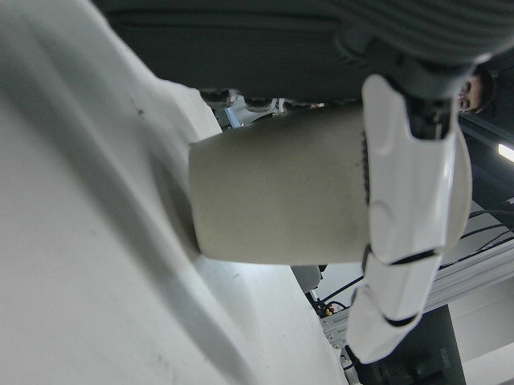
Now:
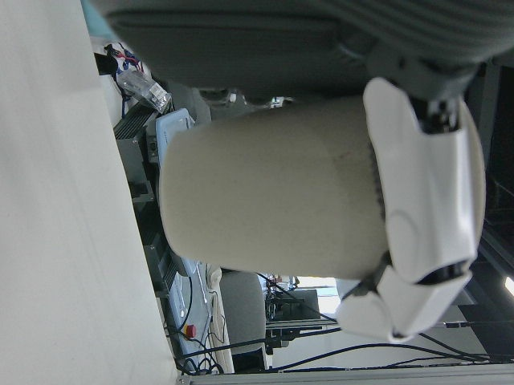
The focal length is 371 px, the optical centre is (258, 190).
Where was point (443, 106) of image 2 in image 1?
on the gripper
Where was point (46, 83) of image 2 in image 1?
[198, 107]
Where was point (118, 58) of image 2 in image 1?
hidden
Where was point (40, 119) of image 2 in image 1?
hidden
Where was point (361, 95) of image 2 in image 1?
on the gripper
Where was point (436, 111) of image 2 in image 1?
on the gripper
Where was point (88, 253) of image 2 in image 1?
hidden
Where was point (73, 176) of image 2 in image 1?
hidden
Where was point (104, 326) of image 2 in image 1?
[292, 294]
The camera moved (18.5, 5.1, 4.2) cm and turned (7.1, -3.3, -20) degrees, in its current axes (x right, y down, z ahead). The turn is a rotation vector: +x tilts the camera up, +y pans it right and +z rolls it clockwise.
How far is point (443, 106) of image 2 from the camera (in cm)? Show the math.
Match in image 1: it moves with the camera, so can't triangulate
Depth by eye ≈ 7.3 cm
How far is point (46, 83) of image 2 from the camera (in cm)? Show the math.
Match in image 1: (198, 107)
Lens distortion: small
Without the rotation = (198, 107) rotated by (-7.1, 3.3, 20) degrees = (244, 142)
Parallax in x = 244 - 46 = 198 px
Pixels from centre = 244 - 258 = -14 px
Depth = (focal length × move right - pixels from centre × move ahead) / parallax = (371 × 18.5 - (-14) × 4.2) / 198 = (6863.5 - (-58.8)) / 198 = 6922.3 / 198 = 35.0 cm
